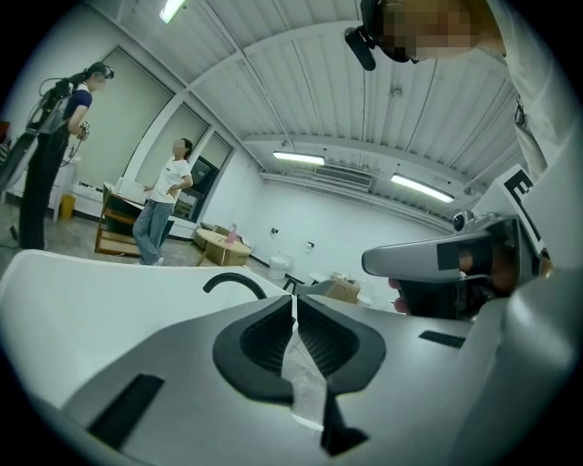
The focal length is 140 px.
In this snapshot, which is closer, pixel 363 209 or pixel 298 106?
pixel 298 106

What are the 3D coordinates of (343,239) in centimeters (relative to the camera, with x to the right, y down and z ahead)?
(120.4, 19.2, 321.8)

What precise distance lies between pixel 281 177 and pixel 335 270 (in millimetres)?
2769

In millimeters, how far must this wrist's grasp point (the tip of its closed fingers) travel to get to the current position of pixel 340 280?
2543

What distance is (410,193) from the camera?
2.42m

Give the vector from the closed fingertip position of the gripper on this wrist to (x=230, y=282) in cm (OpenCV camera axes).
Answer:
(-55.0, 38.4, 97.9)

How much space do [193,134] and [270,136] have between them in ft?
5.15

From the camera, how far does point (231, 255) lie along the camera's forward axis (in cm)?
252.2

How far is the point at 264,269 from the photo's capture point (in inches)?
129.98

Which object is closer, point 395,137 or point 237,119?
point 395,137

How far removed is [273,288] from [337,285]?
1.65 meters

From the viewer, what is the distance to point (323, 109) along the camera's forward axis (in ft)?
5.13

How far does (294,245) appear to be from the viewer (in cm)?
355.2

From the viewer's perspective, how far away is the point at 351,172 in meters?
2.60

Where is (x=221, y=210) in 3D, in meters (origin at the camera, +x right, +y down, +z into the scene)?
(-1.811, -0.534, 3.219)

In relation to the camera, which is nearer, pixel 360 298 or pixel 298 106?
pixel 298 106

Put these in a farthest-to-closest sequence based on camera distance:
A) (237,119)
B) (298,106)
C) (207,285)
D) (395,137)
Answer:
1. (237,119)
2. (298,106)
3. (395,137)
4. (207,285)

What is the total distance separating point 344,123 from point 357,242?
2480 millimetres

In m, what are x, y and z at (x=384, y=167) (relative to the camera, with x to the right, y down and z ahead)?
(1.682, -1.205, 2.150)

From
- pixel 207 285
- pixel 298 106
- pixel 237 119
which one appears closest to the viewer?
pixel 207 285

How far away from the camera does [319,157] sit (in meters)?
2.31

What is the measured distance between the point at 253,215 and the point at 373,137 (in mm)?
3566

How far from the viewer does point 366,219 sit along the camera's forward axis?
3.13m

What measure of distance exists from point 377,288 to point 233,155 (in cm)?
467.6

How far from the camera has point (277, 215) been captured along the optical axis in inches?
152.05

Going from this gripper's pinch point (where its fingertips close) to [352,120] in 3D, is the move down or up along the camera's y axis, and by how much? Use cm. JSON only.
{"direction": "up", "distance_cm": 163.8}

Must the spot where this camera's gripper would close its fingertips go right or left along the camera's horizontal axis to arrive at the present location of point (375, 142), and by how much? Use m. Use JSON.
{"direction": "right", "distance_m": 1.254}
